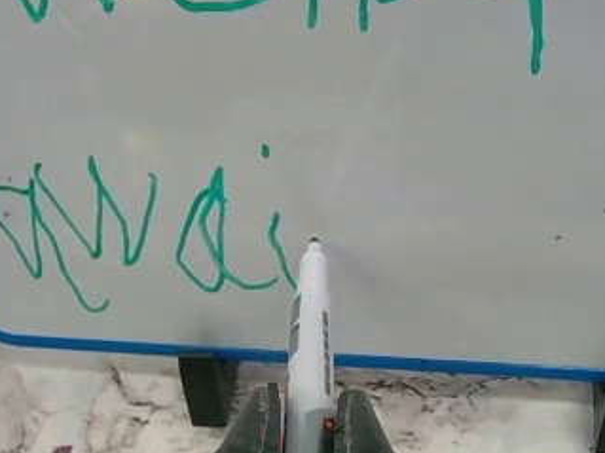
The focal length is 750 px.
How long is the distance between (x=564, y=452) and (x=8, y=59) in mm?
208

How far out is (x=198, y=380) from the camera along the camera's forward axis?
0.26 metres

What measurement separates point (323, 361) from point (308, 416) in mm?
26

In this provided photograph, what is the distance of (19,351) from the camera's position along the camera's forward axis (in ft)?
0.99

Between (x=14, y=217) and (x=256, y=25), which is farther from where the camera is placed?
(x=14, y=217)

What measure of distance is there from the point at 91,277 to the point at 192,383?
4.9 cm

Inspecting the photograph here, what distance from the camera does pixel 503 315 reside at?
0.21m

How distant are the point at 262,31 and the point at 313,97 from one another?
0.064 ft

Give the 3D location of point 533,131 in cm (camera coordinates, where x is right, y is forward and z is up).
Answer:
(5.5, 17.7, 2.2)

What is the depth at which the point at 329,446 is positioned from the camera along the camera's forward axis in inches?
4.71

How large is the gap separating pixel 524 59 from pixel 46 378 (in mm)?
219

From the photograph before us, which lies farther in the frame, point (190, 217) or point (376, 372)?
point (376, 372)

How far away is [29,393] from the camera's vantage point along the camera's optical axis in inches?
11.53

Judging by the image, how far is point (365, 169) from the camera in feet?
0.64

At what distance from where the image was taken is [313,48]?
7.04 inches

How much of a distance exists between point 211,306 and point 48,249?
5.6cm

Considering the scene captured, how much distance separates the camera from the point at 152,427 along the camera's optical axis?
0.905 feet

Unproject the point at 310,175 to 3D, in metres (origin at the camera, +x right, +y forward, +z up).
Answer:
(0.002, 0.201, 0.013)

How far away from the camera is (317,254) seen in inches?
8.05

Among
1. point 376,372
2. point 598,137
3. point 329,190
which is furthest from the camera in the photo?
point 376,372

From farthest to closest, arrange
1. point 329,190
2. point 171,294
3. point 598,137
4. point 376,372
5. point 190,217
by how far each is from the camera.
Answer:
point 376,372 → point 171,294 → point 190,217 → point 329,190 → point 598,137

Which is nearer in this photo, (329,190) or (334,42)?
(334,42)

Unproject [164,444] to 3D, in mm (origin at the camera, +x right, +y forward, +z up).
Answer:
(-51, 272, -81)
